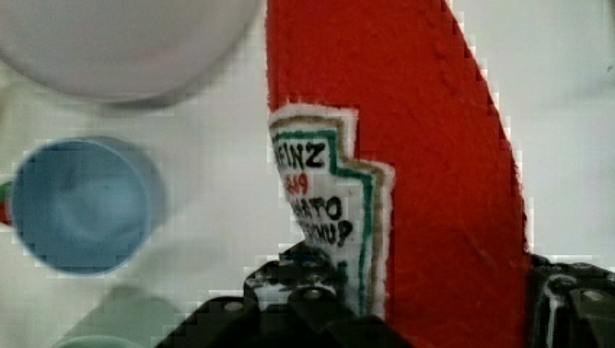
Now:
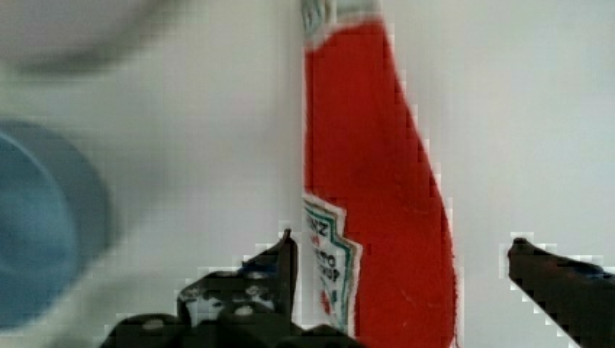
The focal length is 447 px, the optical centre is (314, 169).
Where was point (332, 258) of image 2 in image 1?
[330, 203]
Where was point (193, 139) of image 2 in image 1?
[243, 130]
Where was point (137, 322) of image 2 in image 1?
on the gripper
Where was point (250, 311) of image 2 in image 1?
on the gripper
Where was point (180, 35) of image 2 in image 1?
[235, 63]
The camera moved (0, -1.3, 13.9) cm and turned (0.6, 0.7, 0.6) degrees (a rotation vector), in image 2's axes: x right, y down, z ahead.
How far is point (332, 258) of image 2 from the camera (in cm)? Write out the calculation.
Match in image 1: (330, 203)
Lens distortion: small
Without the rotation = (330, 203) rotated by (-0.6, -0.7, -0.6) degrees = (325, 208)
Shift in y = 208 - 258 = -50 px
Pixels from centre = 208 - 169 = 39 px
Depth = (focal length * move down - pixels from centre * move ahead) / shift = (447 * (-1.3) - 39 * 13.9) / (-50) = (-581.1 - 542.1) / (-50) = -1123.2 / (-50) = 22.5 cm
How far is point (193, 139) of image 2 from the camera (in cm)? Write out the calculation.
Match in image 1: (243, 130)
Lens distortion: small
Without the rotation = (243, 130) rotated by (-0.6, -0.7, -0.6) degrees = (237, 135)
Shift in x = 237 - 193 = 44 px
Pixels from centre = 237 - 314 = -77 px
Depth = (focal length * move right - pixels from centre * move ahead) / shift = (447 * 0 - (-77) * 13.9) / 44 = (0 - (-1070.3)) / 44 = 1070.3 / 44 = 24.3 cm
